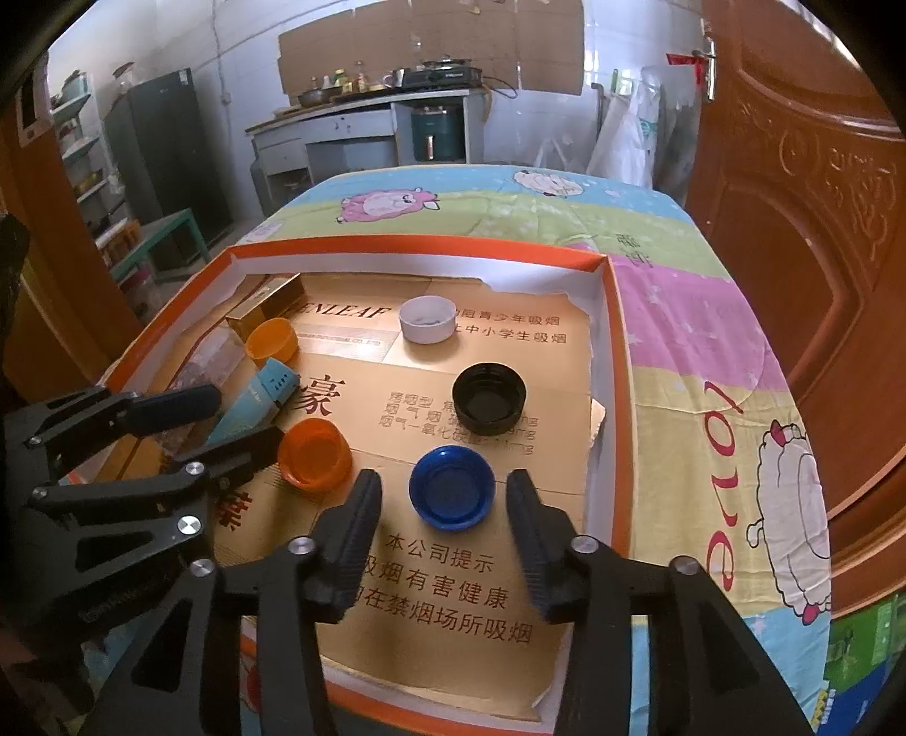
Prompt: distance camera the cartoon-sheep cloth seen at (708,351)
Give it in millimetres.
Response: 176

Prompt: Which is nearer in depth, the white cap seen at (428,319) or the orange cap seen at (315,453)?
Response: orange cap

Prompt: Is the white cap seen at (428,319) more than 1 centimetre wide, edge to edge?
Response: yes

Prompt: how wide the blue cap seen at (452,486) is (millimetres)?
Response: 30

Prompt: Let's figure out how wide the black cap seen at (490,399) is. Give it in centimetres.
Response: 3.0

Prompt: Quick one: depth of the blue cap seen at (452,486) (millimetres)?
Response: 123

